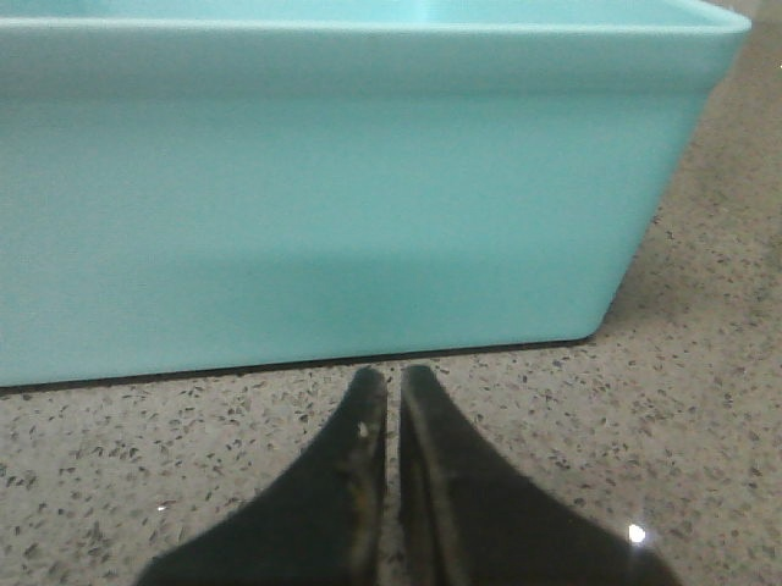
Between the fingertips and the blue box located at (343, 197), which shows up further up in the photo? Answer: The blue box located at (343, 197).
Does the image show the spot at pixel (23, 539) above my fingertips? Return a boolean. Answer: False.
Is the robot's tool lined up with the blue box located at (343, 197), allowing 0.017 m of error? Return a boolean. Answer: false
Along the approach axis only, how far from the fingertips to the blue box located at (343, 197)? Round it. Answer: Roughly 0.05 m.
